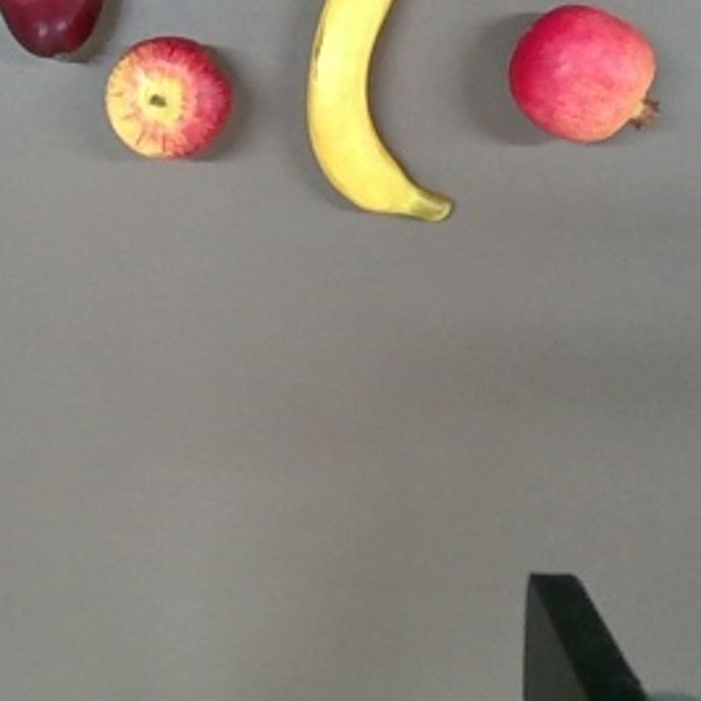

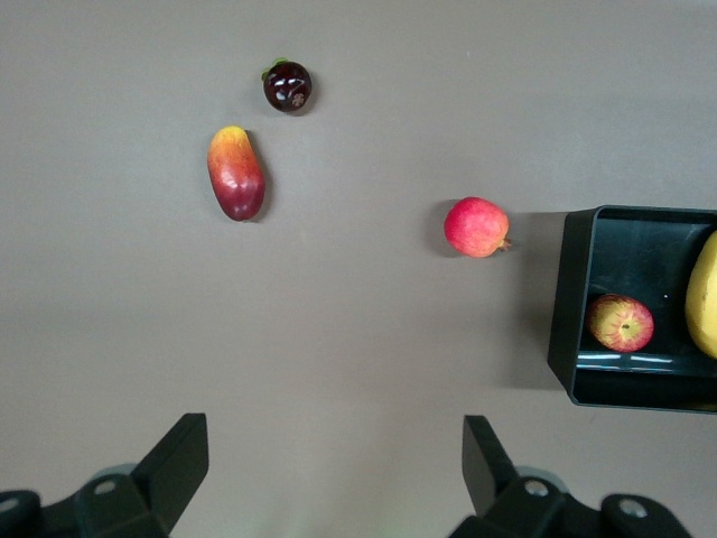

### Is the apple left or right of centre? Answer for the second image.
right

